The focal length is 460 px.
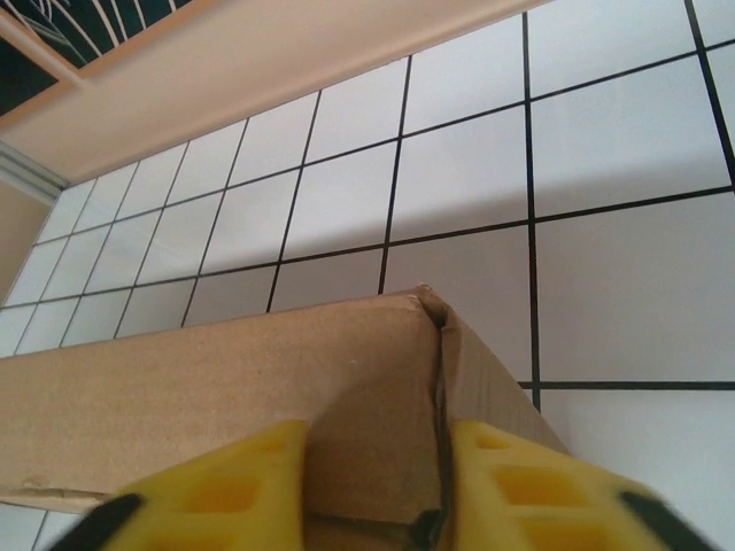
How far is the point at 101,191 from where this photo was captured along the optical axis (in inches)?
24.55

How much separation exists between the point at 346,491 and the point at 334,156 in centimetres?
34.9

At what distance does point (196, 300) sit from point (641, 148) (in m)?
0.357

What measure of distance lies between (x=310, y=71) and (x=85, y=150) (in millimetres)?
405

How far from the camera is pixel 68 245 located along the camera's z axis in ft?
1.976

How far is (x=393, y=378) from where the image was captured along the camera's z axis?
0.093m

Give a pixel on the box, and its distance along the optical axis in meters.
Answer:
[231,379], 0.113 meters

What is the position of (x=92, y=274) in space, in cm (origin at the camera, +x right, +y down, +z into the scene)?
(-32.4, -0.6, 53.1)

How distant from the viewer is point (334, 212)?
1.201ft

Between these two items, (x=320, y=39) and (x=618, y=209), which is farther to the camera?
(x=320, y=39)

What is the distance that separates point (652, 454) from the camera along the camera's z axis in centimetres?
19.6

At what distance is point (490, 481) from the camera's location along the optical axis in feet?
0.219

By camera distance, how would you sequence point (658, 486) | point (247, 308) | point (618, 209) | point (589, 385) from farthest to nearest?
point (247, 308) → point (618, 209) → point (589, 385) → point (658, 486)

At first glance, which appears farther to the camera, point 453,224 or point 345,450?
point 453,224

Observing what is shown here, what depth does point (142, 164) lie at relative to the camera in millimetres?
594

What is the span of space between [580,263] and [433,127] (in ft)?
0.539

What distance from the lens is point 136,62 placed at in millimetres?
505

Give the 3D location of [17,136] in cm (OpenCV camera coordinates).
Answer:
(-51.3, -21.2, 66.0)
